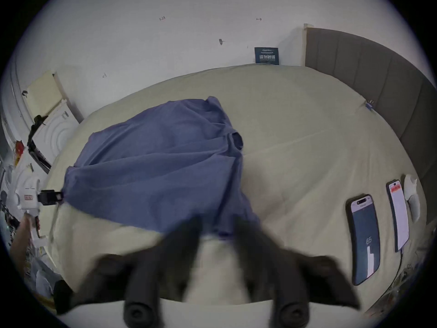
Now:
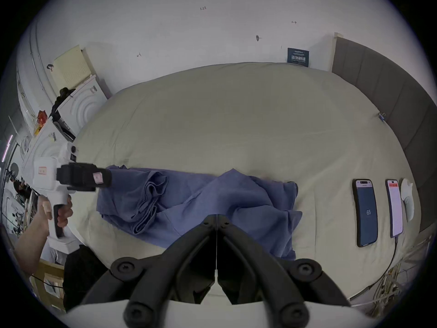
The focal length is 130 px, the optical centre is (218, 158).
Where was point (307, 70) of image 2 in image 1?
[278, 67]
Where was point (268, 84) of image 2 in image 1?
[230, 89]
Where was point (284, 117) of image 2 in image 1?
[245, 128]
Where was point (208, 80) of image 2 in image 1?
[165, 95]
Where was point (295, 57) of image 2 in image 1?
[264, 56]
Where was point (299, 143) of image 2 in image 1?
[264, 164]
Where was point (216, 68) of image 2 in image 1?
[178, 80]
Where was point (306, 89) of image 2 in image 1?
[275, 88]
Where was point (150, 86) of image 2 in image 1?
[114, 108]
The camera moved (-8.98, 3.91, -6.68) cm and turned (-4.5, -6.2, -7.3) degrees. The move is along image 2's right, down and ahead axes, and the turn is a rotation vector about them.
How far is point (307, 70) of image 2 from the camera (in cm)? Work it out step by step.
Match in image 1: (278, 67)
Lens distortion: too large to triangulate
Depth ≈ 57.4 cm
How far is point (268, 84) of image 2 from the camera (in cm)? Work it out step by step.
Match in image 1: (230, 89)
Lens distortion: too large to triangulate
Depth ≈ 45.9 cm
